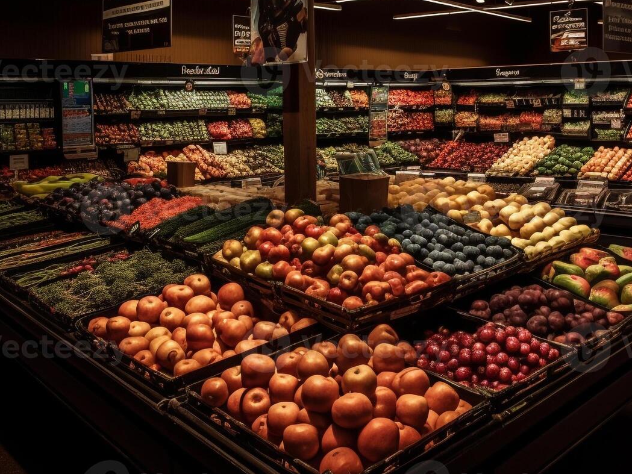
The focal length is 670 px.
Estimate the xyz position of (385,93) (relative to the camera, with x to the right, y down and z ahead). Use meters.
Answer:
(0.85, -1.73, 8.03)

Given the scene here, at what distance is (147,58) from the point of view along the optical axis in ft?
33.0

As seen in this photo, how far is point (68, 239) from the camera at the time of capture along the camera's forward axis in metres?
4.85

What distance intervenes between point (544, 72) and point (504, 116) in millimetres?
1058

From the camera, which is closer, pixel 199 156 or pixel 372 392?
pixel 372 392

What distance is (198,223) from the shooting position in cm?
413

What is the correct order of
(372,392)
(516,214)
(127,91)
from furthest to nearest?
(127,91) > (516,214) > (372,392)

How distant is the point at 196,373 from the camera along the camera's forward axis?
258 centimetres

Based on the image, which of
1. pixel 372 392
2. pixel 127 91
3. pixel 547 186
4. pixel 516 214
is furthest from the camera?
pixel 127 91

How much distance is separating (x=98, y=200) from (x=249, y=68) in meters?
5.04

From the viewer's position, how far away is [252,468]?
6.90ft

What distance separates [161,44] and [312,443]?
3563 mm

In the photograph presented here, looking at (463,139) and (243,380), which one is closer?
(243,380)

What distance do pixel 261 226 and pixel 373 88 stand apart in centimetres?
481

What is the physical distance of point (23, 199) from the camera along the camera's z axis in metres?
6.15

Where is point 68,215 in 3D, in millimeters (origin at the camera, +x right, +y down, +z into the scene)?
(-1812, -161, 5134)

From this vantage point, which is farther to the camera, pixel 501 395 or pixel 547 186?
pixel 547 186

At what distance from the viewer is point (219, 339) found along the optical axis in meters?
2.97

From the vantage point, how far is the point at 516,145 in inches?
338

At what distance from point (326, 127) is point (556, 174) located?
12.5 feet

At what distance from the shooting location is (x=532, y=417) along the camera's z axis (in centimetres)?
246

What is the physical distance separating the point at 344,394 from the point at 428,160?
8053mm

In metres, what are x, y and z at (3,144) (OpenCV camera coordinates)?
(-3.52, -1.06, 7.97)
